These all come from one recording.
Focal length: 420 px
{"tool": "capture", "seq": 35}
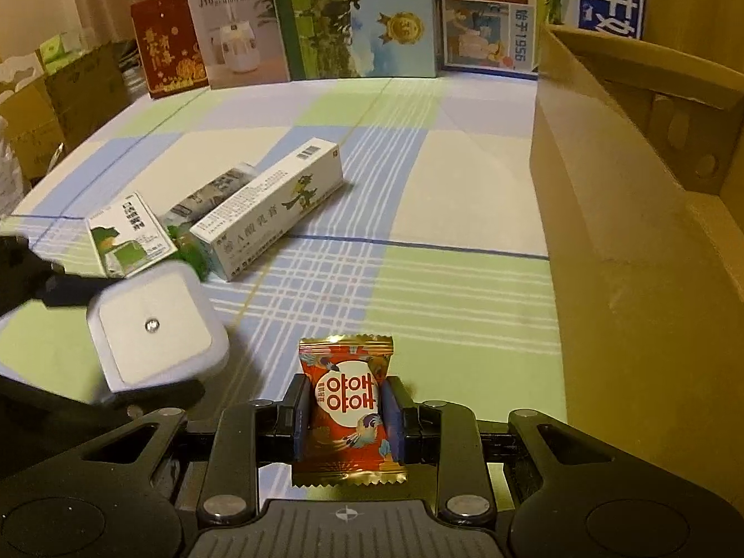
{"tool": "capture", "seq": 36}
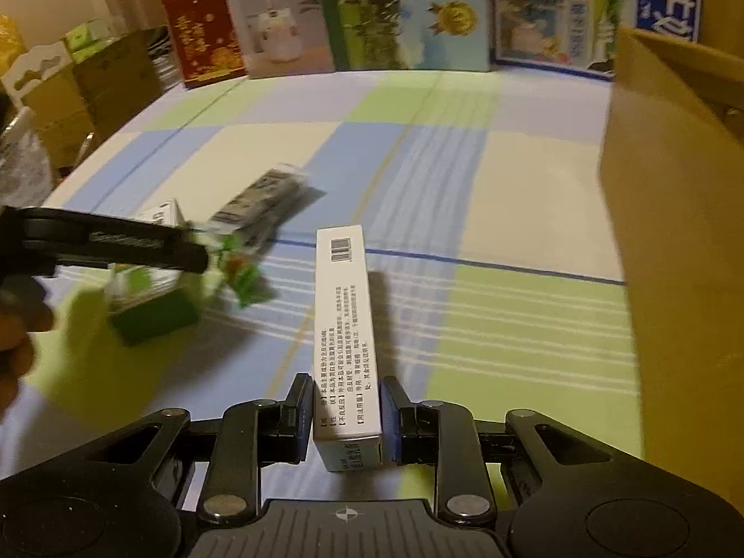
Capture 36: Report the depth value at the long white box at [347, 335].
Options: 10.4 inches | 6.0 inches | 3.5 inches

6.0 inches

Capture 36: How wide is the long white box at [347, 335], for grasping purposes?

0.9 inches

